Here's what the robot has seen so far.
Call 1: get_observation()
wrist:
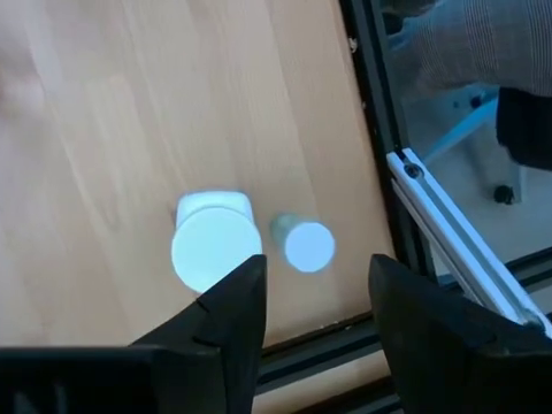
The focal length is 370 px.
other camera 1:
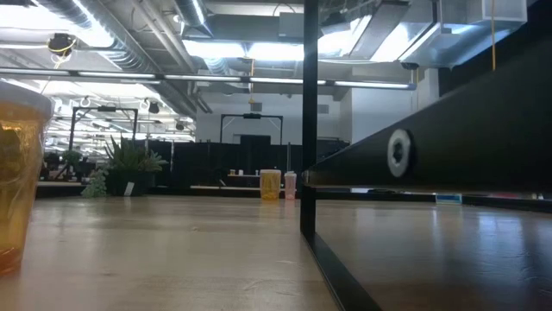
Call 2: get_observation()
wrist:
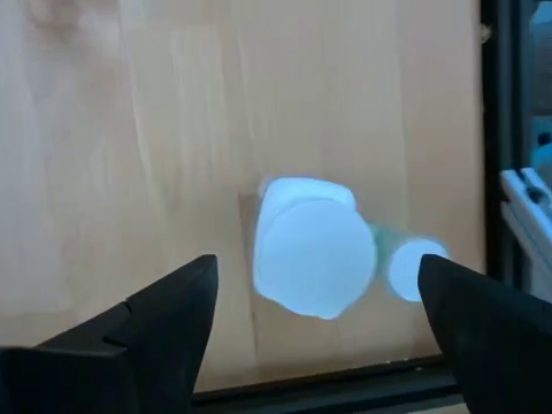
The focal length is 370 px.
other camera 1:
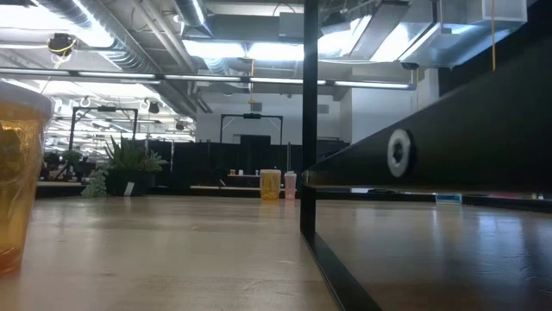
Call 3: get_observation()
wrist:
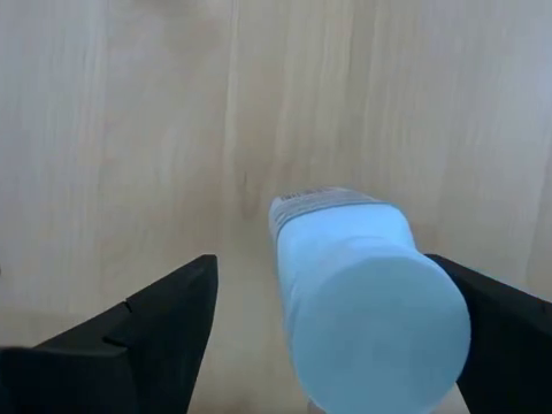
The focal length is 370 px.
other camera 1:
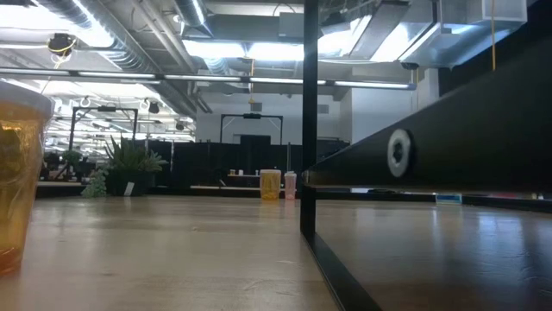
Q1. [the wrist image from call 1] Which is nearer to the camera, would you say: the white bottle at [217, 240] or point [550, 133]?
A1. the white bottle at [217, 240]

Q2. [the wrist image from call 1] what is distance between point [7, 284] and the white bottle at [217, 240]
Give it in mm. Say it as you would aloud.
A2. one hundred fifty-five millimetres

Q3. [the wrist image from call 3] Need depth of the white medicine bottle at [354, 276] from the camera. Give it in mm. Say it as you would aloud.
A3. sixty-nine millimetres

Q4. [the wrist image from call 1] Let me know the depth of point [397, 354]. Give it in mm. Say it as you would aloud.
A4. eighty-two millimetres

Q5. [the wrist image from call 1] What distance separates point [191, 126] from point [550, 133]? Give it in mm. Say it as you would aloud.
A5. six hundred twenty-one millimetres

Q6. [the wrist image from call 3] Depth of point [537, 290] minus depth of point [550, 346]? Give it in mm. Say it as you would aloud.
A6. one hundred twelve millimetres

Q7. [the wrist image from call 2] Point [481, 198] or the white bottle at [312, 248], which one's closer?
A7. the white bottle at [312, 248]

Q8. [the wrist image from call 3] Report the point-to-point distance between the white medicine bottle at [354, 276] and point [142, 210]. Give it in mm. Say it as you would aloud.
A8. one hundred nine millimetres

